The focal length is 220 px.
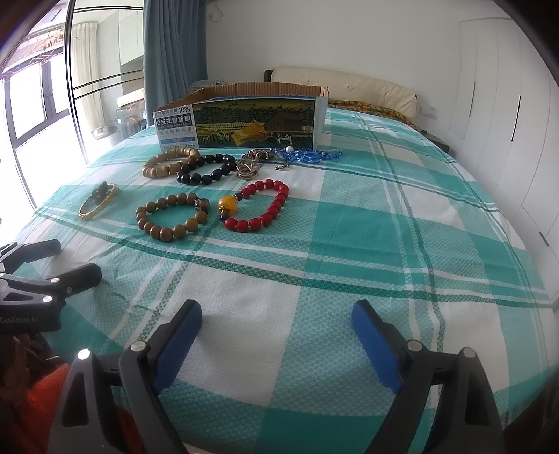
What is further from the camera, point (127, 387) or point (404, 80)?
point (404, 80)

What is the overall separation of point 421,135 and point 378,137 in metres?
0.270

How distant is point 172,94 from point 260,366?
208.0 cm

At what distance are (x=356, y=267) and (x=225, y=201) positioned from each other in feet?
0.377

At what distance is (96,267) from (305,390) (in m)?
0.164

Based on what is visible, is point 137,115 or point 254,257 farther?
point 137,115

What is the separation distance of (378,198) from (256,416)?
8.41 inches

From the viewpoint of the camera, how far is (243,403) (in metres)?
0.078

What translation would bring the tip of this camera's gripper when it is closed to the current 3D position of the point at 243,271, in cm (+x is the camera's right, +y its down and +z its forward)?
(-2.2, -1.7, 0.7)

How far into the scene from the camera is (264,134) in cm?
28.1

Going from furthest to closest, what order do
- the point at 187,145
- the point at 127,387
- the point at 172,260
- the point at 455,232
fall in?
the point at 187,145 → the point at 455,232 → the point at 172,260 → the point at 127,387

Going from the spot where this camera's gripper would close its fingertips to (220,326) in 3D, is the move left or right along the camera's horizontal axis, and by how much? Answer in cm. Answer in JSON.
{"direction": "left", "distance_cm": 3.1}

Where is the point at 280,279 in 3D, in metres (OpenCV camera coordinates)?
(0.003, 0.024, 0.133)

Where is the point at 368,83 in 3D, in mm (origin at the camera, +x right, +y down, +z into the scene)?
(977, -1664, 1651)

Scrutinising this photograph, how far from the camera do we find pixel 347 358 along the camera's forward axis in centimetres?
9.4

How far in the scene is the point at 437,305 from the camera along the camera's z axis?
11.1 centimetres

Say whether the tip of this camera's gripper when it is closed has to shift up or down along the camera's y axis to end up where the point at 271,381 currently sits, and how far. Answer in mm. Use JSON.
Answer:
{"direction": "down", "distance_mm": 30}

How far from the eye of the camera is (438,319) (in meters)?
0.103

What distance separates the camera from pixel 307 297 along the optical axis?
0.403 feet

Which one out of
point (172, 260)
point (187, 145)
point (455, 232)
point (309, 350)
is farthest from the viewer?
point (187, 145)

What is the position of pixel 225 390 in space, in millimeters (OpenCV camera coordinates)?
(-24, 71, 83)

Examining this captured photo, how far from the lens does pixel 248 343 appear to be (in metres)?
0.102

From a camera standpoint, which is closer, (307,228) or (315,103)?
(307,228)

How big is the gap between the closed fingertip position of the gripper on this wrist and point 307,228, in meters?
0.065

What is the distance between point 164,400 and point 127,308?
67 millimetres

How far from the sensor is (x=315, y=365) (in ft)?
0.305

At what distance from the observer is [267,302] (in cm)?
12.1
